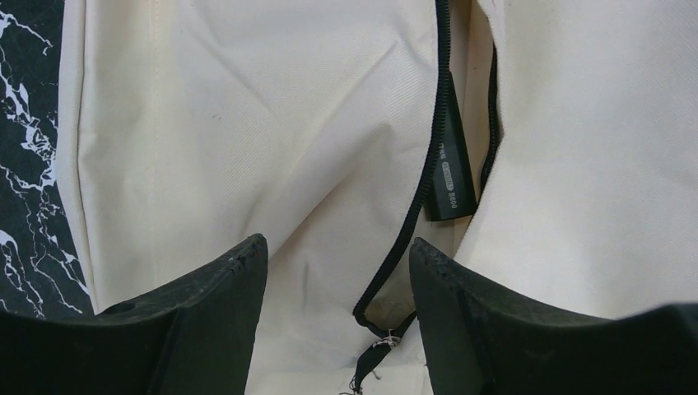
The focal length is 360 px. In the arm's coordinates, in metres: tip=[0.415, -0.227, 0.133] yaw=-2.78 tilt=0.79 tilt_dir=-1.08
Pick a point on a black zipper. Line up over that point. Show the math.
Black zipper: pixel (371, 357)
Where the gripper would land: (345, 229)
Error right in the picture ~ 0.014 m
Error up in the picture ~ -0.070 m
Picture right, in the arm's axes = (cos(yaw), sin(yaw)) = (cos(-2.78), sin(-2.78)) = (-0.935, -0.354)
Picture up, in the arm's axes = (-sin(yaw), cos(yaw)) = (0.354, -0.935)
Move = error right * picture right + error up * picture up = 0.014 * (-0.935, -0.354) + (-0.070) * (0.354, -0.935) = (-0.038, 0.060) m
Goal = tip + move = (0.415, -0.227) + (-0.038, 0.060) = (0.377, -0.167) m
Length of the move = sqrt((-0.038)**2 + 0.060**2) = 0.071 m
Lined up to begin with (within 0.02 m)? 0.071 >= 0.02, so no
